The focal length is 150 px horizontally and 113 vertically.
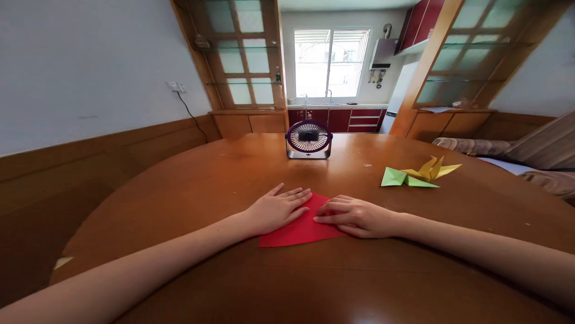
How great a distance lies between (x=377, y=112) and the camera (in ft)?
9.165

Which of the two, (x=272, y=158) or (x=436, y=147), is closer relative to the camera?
(x=272, y=158)

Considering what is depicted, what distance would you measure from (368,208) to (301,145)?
356mm

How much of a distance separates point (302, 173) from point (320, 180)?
0.228 feet

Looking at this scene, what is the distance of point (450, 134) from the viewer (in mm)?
1510

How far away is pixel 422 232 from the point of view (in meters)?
0.192

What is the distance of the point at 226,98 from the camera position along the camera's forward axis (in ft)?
6.343

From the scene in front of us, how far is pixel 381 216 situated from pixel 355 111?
3448 mm

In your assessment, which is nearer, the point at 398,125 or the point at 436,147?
the point at 436,147

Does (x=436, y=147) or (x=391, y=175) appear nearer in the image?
(x=391, y=175)

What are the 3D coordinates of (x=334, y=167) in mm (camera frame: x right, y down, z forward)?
(158, 26, 463)

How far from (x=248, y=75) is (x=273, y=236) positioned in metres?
2.179

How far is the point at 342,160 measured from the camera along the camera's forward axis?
1.711ft

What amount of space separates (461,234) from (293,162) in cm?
42.6

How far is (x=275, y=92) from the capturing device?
175.1cm

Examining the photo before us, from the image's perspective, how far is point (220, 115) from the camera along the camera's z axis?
1.821m

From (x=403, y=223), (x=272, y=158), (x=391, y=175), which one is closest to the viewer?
(x=403, y=223)

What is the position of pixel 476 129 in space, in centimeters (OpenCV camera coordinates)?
(214.8, -48.5, 145.3)

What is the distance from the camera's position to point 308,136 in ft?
1.682

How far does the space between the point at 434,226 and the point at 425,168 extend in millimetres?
243

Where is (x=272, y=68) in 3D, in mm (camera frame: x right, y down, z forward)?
(-143, -1296, 1585)

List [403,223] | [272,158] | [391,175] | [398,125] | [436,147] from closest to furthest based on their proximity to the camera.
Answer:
[403,223], [391,175], [272,158], [436,147], [398,125]

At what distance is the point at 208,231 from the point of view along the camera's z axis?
22.1 cm
